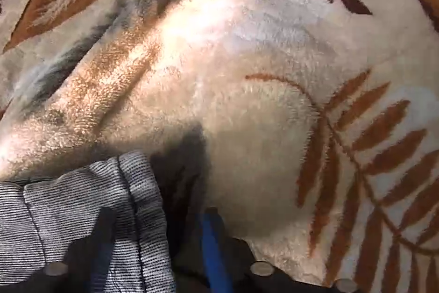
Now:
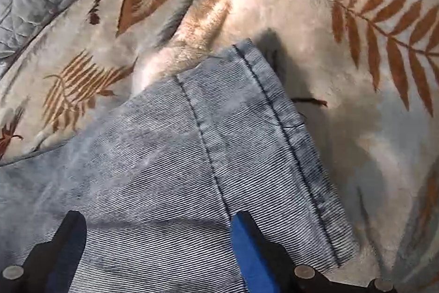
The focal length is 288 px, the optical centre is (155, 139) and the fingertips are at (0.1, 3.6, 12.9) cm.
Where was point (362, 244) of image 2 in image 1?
out of view
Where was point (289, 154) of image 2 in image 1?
out of view
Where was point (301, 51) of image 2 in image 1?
[235, 197]
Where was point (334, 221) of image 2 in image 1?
out of view
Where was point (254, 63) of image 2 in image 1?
[143, 204]
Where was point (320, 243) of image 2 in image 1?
out of view
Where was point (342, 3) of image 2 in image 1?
[329, 119]
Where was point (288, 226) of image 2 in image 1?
out of view
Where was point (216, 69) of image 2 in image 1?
[85, 195]
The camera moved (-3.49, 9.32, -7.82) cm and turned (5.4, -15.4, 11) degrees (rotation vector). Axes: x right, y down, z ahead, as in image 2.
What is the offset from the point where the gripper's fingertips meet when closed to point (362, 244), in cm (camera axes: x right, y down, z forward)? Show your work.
Same point in image 1: out of view, so can't triangulate
Depth ≈ 12.1 cm
Right of the camera ≈ 11.4 cm
Down from the camera ≈ 5.8 cm
Offset = (right, down, depth) − fingertips = (11.4, 5.8, 12.1) − (0.1, 3.6, 12.9) = (11.3, 2.2, -0.8) cm
If I closed now, would that point be between the fingertips? no
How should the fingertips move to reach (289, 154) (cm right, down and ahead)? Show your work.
Same point in image 1: out of view, so can't triangulate
Depth ≈ 15.0 cm
Right of the camera ≈ 7.5 cm
Down from the camera ≈ 0.8 cm
Offset = (right, down, depth) − fingertips = (7.5, 0.8, 15.0) − (0.1, 3.6, 12.9) = (7.4, -2.8, 2.1) cm
If I closed now, would that point be between the fingertips? no
